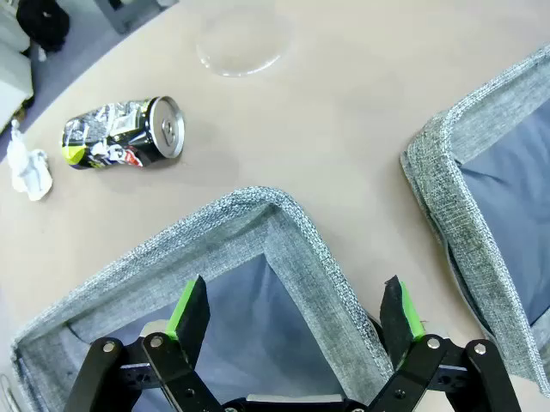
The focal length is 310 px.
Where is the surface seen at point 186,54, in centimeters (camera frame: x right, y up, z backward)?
(-9.1, 15.3, -27.2)

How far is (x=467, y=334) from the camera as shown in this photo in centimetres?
20.8

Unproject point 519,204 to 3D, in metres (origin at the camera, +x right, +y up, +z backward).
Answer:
(0.200, 0.005, -0.207)

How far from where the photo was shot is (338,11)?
0.832ft

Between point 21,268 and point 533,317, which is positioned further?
point 21,268

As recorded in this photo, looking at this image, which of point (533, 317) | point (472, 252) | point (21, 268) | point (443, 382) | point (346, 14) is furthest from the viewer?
point (21, 268)

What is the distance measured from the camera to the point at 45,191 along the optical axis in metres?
0.273

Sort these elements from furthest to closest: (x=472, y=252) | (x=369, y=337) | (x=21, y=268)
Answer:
1. (x=21, y=268)
2. (x=472, y=252)
3. (x=369, y=337)

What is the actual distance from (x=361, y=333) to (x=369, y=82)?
0.199 meters

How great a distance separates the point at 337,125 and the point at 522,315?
193 mm

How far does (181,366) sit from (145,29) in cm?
34.4

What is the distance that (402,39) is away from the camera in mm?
242

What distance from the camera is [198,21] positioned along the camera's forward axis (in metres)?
0.275

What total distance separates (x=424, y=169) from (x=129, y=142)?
0.215 m

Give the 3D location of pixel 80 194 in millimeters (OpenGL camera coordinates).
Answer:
(-203, 16, -274)

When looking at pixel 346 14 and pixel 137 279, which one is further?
pixel 346 14

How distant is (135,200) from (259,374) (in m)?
0.185

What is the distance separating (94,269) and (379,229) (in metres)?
0.261

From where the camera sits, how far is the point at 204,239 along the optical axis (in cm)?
18.2

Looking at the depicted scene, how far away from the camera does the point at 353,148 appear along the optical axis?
238mm

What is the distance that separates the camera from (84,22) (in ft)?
4.541

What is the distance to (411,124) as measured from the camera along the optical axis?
23.3cm

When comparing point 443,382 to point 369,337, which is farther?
point 369,337
